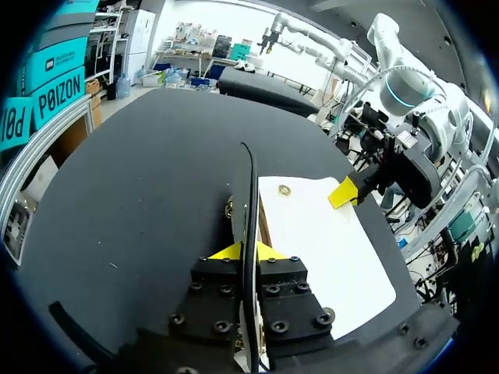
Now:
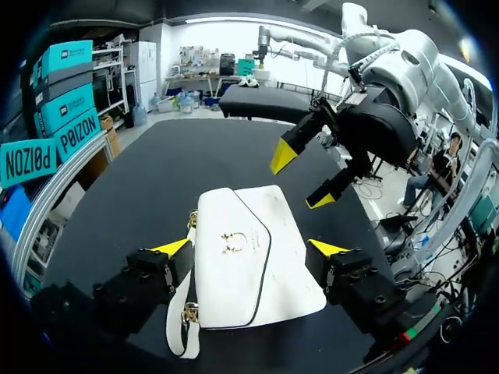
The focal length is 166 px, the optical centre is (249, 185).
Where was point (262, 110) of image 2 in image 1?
[263, 96]
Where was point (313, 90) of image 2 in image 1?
[302, 86]
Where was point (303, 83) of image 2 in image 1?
[296, 78]
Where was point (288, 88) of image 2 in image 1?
[278, 80]
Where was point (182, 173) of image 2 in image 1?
[197, 150]
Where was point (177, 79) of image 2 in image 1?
[168, 54]
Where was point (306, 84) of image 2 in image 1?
[298, 79]
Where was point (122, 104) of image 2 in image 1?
[107, 74]
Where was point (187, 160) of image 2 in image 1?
[201, 135]
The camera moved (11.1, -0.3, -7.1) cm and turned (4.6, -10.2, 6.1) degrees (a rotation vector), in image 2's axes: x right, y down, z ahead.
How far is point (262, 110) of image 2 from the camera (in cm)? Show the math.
In image 1: (263, 96)
Lens distortion: too large to triangulate
Estimated depth ≈ 100.3 cm
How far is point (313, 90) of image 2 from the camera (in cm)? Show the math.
In image 1: (302, 86)
Lens distortion: too large to triangulate
Estimated depth ≈ 420.9 cm
